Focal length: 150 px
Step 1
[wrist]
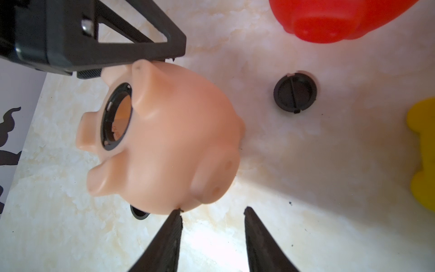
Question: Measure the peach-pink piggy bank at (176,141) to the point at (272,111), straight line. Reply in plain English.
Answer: That's roughly 11.1 centimeters.

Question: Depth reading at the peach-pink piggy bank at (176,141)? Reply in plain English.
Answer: Looks like 8.2 centimeters.

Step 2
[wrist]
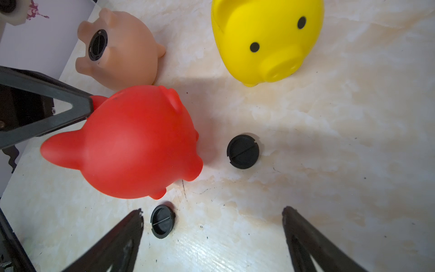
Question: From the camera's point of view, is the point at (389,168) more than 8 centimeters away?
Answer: yep

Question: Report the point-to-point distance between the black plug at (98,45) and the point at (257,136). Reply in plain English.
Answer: Roughly 25.3 centimeters in a straight line.

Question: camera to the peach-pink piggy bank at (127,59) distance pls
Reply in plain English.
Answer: Somewhere near 21.7 centimeters.

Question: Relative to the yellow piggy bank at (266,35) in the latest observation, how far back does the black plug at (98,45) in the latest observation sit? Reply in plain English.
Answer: I'd say 9.7 centimeters.

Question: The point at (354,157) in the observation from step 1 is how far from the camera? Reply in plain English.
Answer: Its depth is about 12.5 centimeters.

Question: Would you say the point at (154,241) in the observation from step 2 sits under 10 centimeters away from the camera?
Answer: nope

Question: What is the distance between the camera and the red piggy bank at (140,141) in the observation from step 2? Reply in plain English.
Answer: 11.9 centimeters.

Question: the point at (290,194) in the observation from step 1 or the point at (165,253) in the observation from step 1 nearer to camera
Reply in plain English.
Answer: It's the point at (165,253) in the observation from step 1.

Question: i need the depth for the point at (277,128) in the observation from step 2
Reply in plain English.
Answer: Somewhere near 17.6 centimeters.

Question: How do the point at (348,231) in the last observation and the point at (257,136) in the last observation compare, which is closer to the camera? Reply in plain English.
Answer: The point at (348,231) in the last observation is in front.

